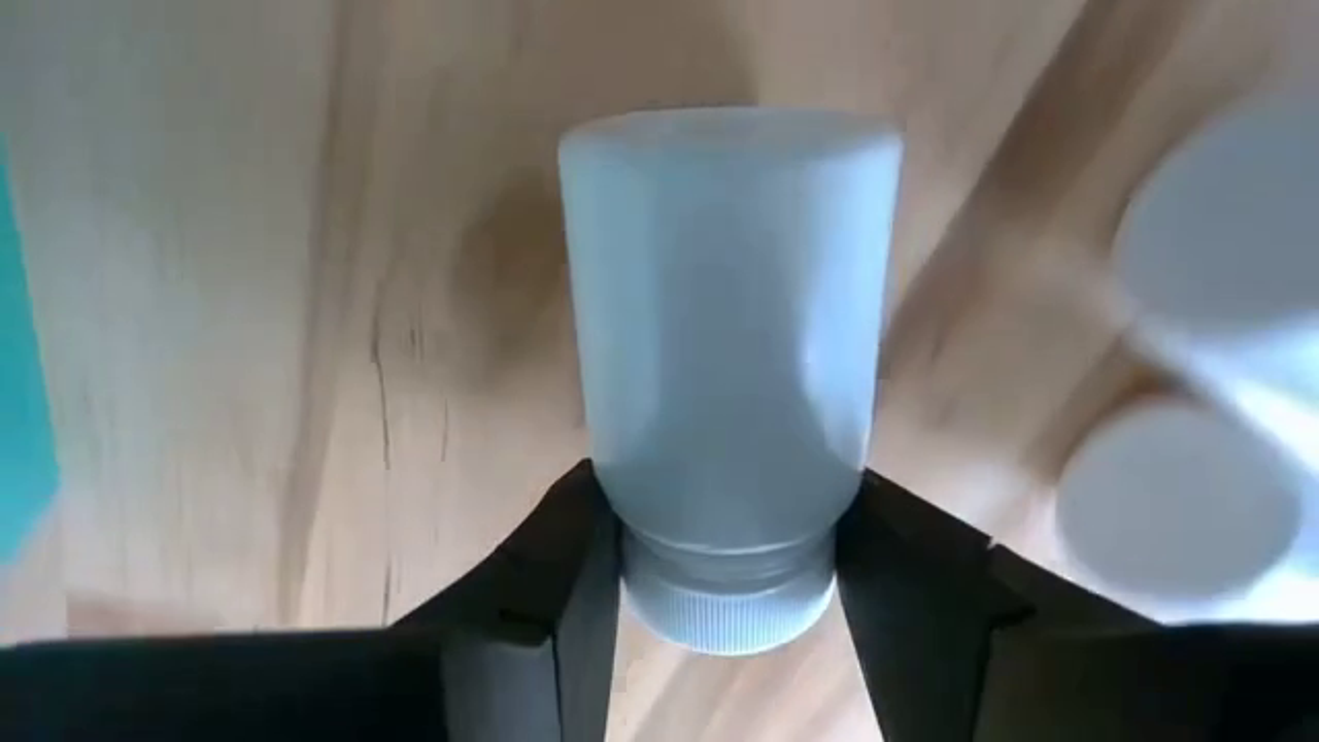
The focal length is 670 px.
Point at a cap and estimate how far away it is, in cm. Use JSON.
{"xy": [728, 619], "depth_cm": 8.6}
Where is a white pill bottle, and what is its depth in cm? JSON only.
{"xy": [722, 332], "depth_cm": 7.1}
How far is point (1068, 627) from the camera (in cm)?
5.7
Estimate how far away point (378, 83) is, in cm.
8.9
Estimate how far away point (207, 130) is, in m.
0.090
